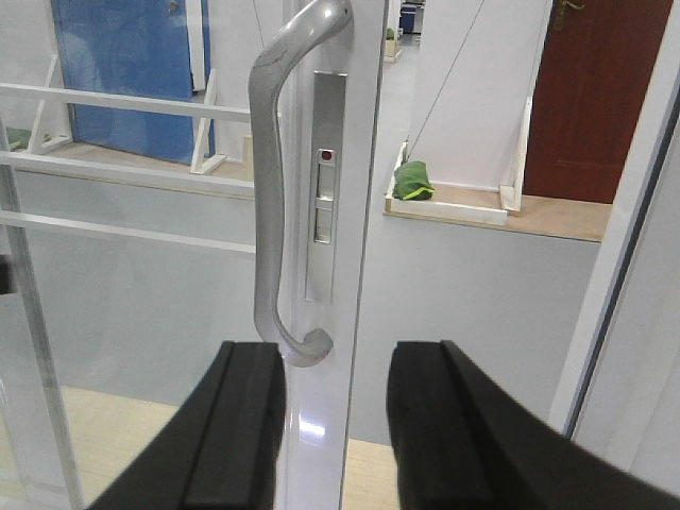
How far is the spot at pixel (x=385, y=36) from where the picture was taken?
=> Looks like 414 millimetres.
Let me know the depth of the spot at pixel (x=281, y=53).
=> Estimated at 369 millimetres.
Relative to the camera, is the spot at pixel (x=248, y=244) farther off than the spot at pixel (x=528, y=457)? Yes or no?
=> yes
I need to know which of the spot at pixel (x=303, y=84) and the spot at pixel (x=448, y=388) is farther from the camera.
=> The spot at pixel (x=303, y=84) is the farther one.
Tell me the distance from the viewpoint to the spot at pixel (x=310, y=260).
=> That's 516 millimetres.
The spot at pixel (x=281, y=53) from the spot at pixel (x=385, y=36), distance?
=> About 94 millimetres.
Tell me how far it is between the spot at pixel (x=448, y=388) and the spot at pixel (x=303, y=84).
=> Around 369 millimetres.
